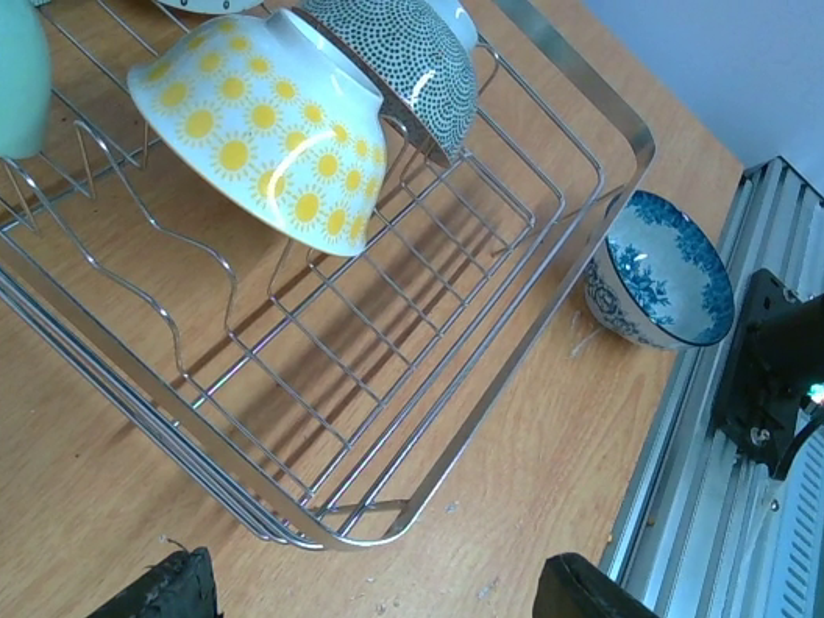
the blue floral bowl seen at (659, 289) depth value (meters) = 0.456
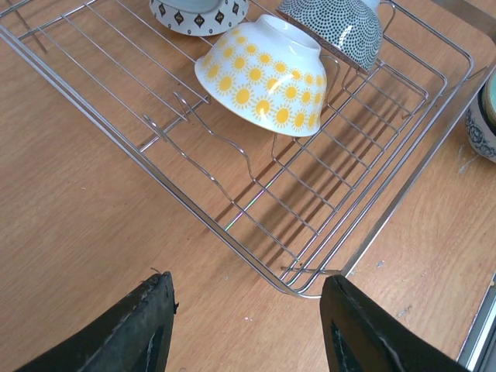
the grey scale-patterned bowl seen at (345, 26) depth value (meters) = 0.255
